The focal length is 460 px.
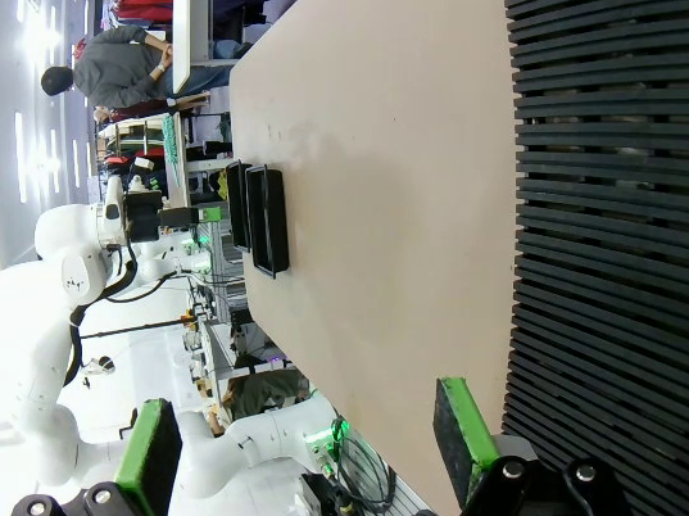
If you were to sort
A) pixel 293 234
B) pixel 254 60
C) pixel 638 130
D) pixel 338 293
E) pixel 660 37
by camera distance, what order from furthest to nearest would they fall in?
pixel 254 60 > pixel 293 234 > pixel 338 293 > pixel 638 130 > pixel 660 37

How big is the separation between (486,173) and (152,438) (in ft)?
0.92

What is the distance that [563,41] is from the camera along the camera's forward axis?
0.697 ft

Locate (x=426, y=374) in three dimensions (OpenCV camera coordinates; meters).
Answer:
(0.079, 0.110, 0.428)

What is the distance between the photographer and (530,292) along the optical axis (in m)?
0.27

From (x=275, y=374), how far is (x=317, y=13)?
261.0 centimetres

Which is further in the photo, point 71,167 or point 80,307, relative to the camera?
point 71,167

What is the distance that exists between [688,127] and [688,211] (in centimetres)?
3.7

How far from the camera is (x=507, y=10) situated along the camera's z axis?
0.24 meters

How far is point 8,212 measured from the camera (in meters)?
3.56

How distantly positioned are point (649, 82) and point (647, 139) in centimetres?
2.8

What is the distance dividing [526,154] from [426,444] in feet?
1.02

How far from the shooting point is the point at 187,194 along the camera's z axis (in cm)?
235.3

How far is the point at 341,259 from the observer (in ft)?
1.87

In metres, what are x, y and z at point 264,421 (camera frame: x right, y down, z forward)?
(-0.179, 0.370, 0.998)

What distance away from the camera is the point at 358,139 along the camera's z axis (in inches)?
19.20

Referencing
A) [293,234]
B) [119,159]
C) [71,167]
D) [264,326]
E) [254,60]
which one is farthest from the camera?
[71,167]

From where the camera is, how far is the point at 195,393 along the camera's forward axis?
8.546 feet

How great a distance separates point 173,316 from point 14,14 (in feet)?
12.51

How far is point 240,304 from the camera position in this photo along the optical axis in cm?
278.3

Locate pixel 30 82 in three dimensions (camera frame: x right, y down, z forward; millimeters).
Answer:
(-3528, -2037, 4157)

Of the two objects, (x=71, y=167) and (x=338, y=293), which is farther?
(x=71, y=167)

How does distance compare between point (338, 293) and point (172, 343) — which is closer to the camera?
point (338, 293)
